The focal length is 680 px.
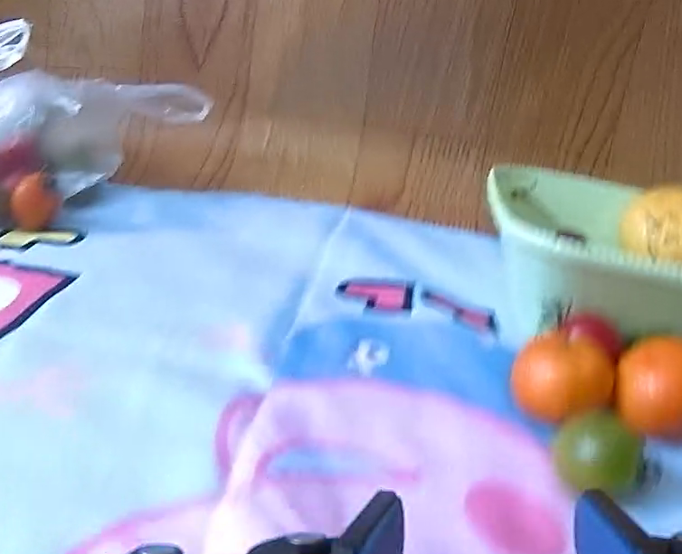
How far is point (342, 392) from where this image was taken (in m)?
0.24

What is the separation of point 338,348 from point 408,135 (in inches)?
9.48

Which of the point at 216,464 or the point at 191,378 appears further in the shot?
the point at 191,378

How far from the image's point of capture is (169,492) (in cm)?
18.9

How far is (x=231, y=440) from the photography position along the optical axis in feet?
0.70

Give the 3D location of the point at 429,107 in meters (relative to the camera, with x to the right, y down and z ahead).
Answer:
(0.058, -0.119, 0.462)

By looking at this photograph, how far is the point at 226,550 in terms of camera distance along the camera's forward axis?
0.17 m

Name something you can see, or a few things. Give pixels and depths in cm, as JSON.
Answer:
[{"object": "yellow fruit", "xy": [671, 229], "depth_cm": 35.0}]

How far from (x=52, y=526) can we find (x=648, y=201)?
0.35 m

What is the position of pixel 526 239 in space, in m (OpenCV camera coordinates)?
(0.075, -0.016, 0.268)

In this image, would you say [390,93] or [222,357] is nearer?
[222,357]

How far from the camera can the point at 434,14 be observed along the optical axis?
1.404 feet

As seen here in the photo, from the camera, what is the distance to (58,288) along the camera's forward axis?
300 millimetres

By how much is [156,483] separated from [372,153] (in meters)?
0.33

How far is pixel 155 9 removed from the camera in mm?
463

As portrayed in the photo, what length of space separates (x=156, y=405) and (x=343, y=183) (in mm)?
276

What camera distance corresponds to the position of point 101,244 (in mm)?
353

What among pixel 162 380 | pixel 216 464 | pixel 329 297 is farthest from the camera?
pixel 329 297
